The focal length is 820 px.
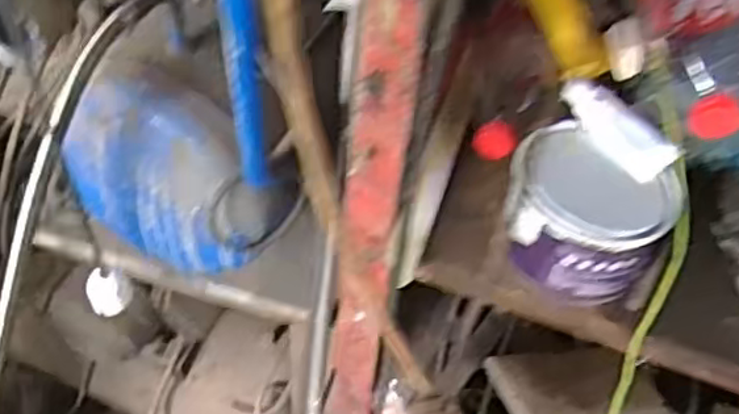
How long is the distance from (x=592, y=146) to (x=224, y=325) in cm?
69.7

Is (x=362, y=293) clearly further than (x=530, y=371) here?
No

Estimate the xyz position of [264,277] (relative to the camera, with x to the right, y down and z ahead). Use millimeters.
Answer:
(-112, 76, 876)

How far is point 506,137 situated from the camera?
0.689 metres

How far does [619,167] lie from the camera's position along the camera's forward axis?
2.108 ft

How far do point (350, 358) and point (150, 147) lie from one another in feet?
1.035

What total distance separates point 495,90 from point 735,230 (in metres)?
0.239

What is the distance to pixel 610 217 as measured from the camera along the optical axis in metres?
0.650

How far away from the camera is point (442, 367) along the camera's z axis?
831 mm

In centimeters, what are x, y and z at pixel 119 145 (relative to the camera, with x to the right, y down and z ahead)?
(-21.4, -5.3, 70.2)

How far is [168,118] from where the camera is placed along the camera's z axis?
67.6cm

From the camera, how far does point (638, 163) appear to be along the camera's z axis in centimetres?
63.7

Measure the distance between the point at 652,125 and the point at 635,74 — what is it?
5.7cm

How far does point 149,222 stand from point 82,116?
109 millimetres

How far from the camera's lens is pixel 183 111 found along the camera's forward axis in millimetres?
671

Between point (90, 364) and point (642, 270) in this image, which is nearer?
point (642, 270)

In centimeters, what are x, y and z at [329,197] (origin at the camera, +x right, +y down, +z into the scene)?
(-2.0, -0.5, 40.7)

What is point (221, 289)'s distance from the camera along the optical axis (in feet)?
3.030

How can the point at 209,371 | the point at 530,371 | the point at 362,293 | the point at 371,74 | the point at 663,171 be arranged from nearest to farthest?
the point at 371,74
the point at 663,171
the point at 362,293
the point at 530,371
the point at 209,371

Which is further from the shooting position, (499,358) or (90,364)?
(90,364)

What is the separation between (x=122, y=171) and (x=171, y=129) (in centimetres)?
7.3

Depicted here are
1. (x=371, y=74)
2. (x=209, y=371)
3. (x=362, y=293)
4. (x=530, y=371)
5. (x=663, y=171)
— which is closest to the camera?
(x=371, y=74)

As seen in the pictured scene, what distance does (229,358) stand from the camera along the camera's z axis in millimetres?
1212
